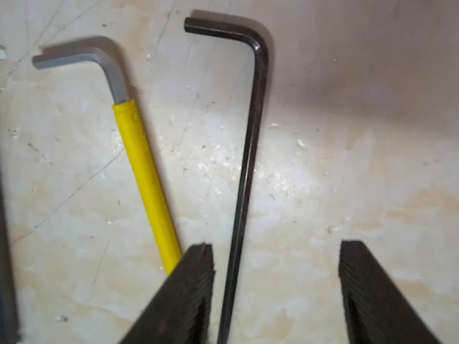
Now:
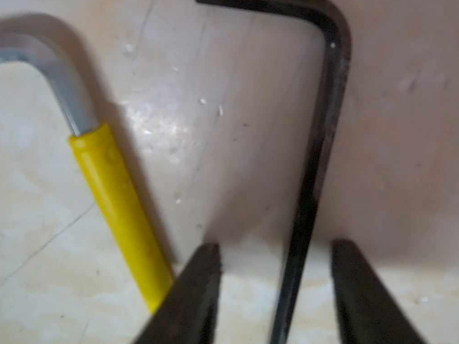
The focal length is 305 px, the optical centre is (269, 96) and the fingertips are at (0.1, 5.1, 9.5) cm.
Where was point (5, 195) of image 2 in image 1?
[67, 145]
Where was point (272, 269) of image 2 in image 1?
[231, 203]
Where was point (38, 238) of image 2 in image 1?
[83, 176]
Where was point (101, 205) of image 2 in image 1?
[126, 148]
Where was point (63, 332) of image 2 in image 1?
[91, 249]
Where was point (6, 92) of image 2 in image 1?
[78, 80]
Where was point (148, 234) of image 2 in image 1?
[153, 171]
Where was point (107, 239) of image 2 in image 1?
[127, 176]
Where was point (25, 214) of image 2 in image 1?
[77, 159]
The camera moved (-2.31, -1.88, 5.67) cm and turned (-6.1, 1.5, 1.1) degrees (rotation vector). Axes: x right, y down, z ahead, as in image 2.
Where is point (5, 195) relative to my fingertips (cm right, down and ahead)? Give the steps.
Match in image 1: (67, 145)
Lens distortion: small
Without the rotation = (67, 145) rotated by (6.1, -1.5, -1.1) degrees = (59, 117)
Shift in y = 117 − 195 = -78 px
Pixels from centre = 117 − 96 = 21 px
Depth = (focal length × move down − pixels from centre × move ahead) / shift = (305 × (-1.88) − 21 × 5.67) / (-78) = (-573.4 − 119.07) / (-78) = -692.47 / (-78) = 8.9 cm
Right of the camera ≈ -7.7 cm
Down from the camera ≈ 2.7 cm
From the fingertips = (right, down, depth) − fingertips = (-7.7, 2.7, 8.9) − (0.1, 5.1, 9.5) = (-7.8, -2.4, -0.6) cm
Is that point where the fingertips would close? no
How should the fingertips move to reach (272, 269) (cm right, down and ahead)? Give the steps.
Match in image 1: (231, 203)
Lens distortion: small
Without the rotation = (231, 203) rotated by (6.1, -1.5, -1.1) degrees = (226, 169)
Shift in y = 169 − 269 = -100 px
Pixels from centre = 169 − 96 = 73 px
Depth = (focal length × move down − pixels from centre × move ahead) / shift = (305 × (-1.88) − 73 × 5.67) / (-100) = (-573.4 − 413.91) / (-100) = -987.31 / (-100) = 9.9 cm
Right of the camera ≈ 0.1 cm
Down from the camera ≈ 5.3 cm
From the fingertips = (right, down, depth) − fingertips = (0.1, 5.3, 9.9) − (0.1, 5.1, 9.5) = (0.0, 0.2, 0.4) cm
Is that point where the fingertips would close? yes
